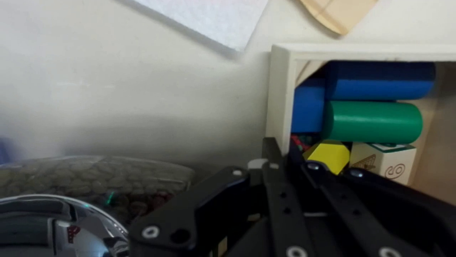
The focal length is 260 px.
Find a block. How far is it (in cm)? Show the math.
Location: (372, 121)
Edges: (371, 143), (373, 102)
Apparent size = √((373 - 371)² + (143 - 102)²) = 41 px
Real size ≈ 2.7 cm
Depth = focal length · real size / apparent size = 260 · 2.7 / 41 = 17.1 cm
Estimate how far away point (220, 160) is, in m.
0.240
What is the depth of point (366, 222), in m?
0.082
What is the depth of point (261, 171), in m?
0.131
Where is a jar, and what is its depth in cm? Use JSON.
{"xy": [96, 174], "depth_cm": 15.8}
